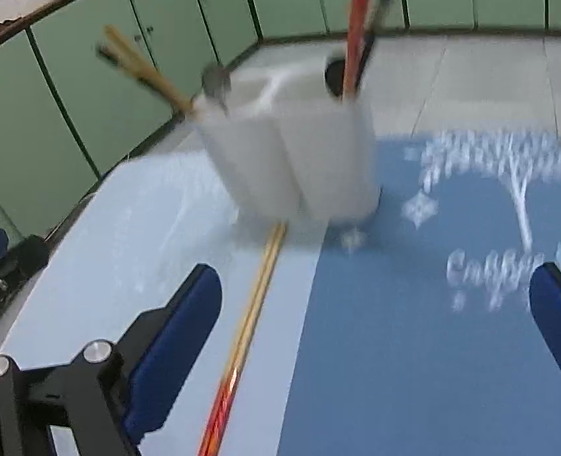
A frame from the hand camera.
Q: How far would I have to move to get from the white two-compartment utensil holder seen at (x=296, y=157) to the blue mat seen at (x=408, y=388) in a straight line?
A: 7.5 inches
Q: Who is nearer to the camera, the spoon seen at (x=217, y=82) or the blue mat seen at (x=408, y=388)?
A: the blue mat
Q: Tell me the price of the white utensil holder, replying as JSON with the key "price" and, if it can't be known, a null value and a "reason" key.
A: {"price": null, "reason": "The photo doesn't show what the holder costs."}
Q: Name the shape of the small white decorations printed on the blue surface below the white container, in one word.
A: Star
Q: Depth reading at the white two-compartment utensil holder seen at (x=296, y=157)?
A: 12.4 inches
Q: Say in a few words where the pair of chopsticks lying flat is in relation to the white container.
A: On the table, in front of it
